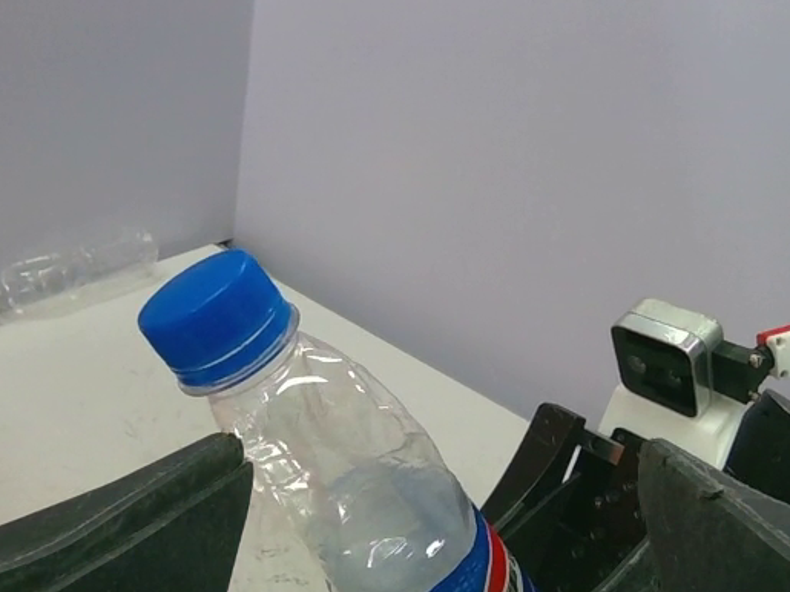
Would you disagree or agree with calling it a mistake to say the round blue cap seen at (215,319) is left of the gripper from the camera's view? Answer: Disagree.
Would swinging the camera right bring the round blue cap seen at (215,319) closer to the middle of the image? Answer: No.
